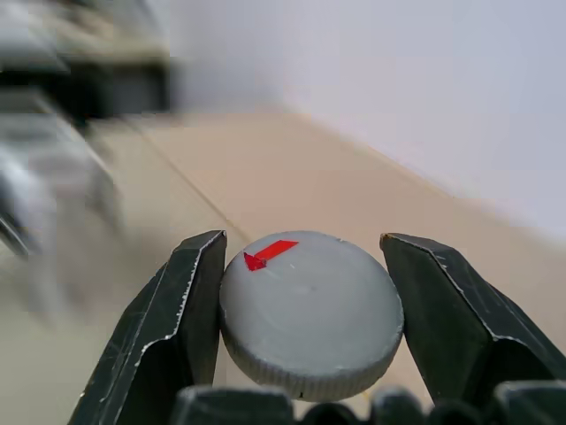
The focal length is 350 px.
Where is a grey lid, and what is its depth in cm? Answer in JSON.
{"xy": [313, 319], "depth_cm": 8.0}
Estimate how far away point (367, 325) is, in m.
0.079
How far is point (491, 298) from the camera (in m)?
0.064
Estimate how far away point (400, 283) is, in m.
0.089
